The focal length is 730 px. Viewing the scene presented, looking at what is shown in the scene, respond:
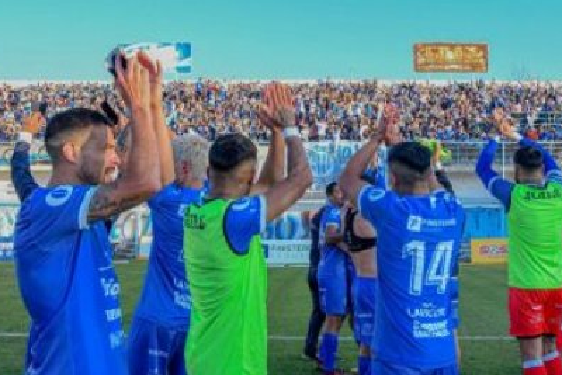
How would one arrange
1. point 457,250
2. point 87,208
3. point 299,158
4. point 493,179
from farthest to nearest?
point 493,179
point 457,250
point 299,158
point 87,208

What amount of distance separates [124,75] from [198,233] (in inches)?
48.0

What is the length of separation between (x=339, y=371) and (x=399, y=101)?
41.3 meters

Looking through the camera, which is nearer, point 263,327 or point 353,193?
point 263,327

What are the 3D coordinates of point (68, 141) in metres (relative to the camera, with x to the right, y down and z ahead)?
(-1.04, -0.23, 3.63)

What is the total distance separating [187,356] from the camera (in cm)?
438

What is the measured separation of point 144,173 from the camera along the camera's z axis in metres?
3.35

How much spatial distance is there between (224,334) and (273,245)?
949 inches

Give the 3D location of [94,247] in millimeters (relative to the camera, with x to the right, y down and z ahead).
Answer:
(-912, 296, 3661)

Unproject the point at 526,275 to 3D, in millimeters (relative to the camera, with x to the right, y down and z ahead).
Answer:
(2379, 862, 6932)

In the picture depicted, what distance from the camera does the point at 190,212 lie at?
4375 mm

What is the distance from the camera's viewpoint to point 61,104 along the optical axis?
4939 centimetres

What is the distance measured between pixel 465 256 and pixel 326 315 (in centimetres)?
2089

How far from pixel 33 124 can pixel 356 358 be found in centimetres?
677

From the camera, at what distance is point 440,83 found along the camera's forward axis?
55.0 metres

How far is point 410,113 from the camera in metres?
47.2

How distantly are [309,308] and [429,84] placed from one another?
4098 cm

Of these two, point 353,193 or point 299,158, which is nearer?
point 299,158

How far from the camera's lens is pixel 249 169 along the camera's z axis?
430cm

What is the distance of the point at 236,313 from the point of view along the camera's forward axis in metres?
4.25

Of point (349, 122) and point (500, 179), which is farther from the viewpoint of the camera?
point (349, 122)

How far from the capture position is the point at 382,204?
486 centimetres

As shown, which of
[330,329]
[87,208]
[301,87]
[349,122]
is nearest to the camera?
[87,208]
